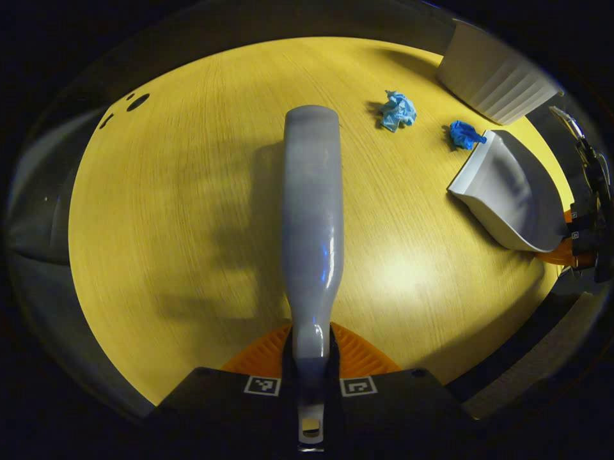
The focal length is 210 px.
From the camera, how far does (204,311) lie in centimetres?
15.1

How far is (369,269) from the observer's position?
16.5 cm

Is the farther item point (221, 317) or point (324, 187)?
point (221, 317)

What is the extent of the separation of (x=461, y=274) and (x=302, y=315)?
0.19m

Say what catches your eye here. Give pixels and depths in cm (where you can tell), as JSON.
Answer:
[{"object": "dustpan", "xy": [510, 191]}, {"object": "yellow desktop", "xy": [172, 210], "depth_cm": 16.2}, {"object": "grey broom", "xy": [313, 204], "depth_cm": 9.6}, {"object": "bin", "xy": [491, 80]}]

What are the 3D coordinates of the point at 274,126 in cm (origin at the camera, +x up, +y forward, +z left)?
(11.8, 17.9, 3.3)

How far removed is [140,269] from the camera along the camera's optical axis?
0.15 meters

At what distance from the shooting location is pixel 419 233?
173 mm

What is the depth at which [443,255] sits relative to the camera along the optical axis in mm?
172

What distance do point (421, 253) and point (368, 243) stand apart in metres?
0.06

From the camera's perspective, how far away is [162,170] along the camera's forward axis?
0.17 metres

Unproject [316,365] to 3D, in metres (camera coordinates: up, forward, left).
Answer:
(-0.075, 0.079, -0.004)

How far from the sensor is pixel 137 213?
6.33 inches

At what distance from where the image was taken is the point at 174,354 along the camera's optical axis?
14.0 centimetres

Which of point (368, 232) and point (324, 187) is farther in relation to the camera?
point (368, 232)

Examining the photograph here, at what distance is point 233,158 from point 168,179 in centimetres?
7.3

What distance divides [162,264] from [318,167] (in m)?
0.17
